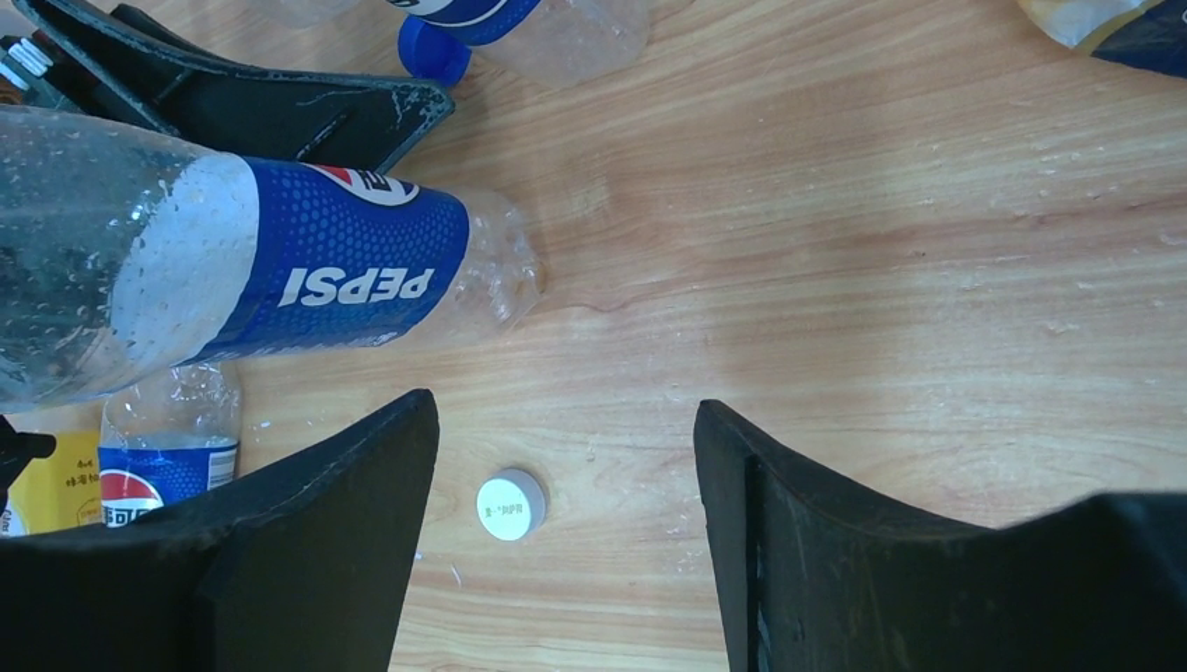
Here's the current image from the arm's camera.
If the yellow bottle at column 55, row 489 and the blue cap at column 434, row 56 were towed in a line straight toward the camera, would the yellow bottle at column 55, row 489 be in front?
No.
Someone ordered these by distance from the lens, farthest first: the blue cap at column 434, row 56, then the yellow bottle at column 55, row 489. Is that wrong or correct?
Wrong.
Measuring how far the yellow bottle at column 55, row 489 is from the white cap at column 513, row 503, with the tape's end hooked on the white cap at column 513, row 503, which way does the tape run across the photo: left or right?
Left.
If a detector's box for the blue cap at column 434, row 56 landed squarely on the yellow bottle at column 55, row 489, is the box displaced to the right or left of where it belongs?
Left.
